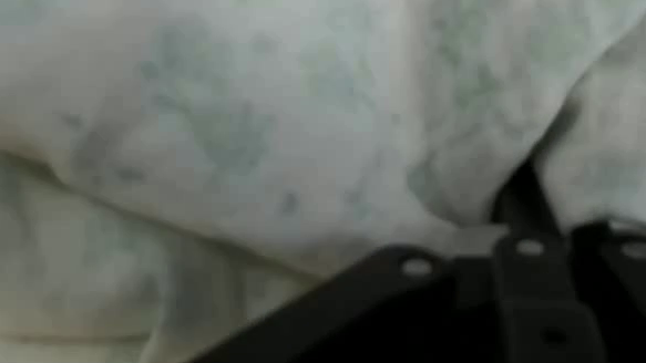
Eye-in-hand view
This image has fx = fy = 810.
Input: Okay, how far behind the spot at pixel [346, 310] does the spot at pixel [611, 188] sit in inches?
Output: 1.3
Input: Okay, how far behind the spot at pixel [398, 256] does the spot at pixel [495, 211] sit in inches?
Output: 1.3
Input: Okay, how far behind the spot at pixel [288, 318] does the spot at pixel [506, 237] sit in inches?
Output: 0.9
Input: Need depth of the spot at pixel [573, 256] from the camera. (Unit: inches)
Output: 5.2
